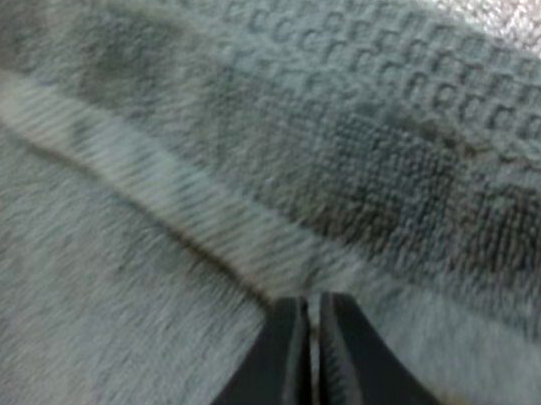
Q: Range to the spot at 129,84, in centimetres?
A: It's roughly 14.2 cm from the lens.
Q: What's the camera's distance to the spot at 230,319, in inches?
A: It's roughly 5.4 in from the lens.
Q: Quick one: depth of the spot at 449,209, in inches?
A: Maybe 4.5 in.
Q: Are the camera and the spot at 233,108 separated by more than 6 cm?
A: yes
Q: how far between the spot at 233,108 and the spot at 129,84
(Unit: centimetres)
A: 2.9 cm or so.
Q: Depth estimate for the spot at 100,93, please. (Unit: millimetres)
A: I'd say 146 mm.
